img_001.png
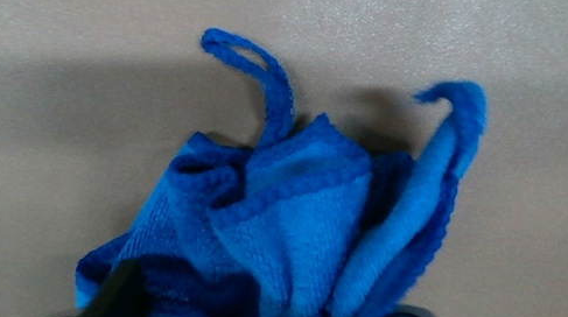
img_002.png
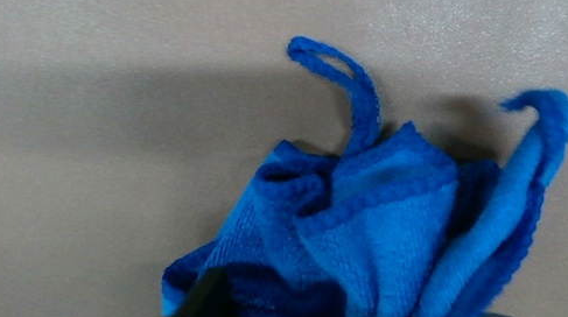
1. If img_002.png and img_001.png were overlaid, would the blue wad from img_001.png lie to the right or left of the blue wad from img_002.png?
Left
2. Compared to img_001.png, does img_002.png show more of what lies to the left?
Yes
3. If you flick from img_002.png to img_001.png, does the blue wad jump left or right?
Left
